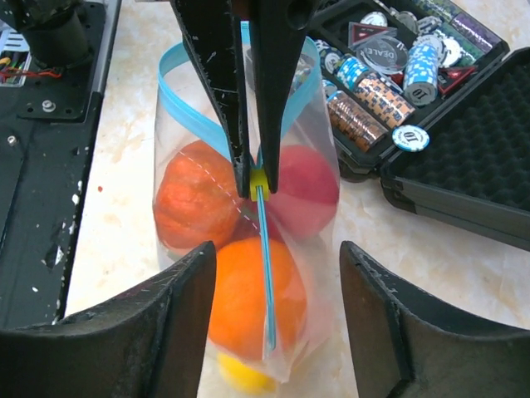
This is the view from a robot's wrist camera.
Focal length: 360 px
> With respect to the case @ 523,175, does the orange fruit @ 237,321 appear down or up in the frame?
down
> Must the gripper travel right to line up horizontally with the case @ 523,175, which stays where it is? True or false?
true
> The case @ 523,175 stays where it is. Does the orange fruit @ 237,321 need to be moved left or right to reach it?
right
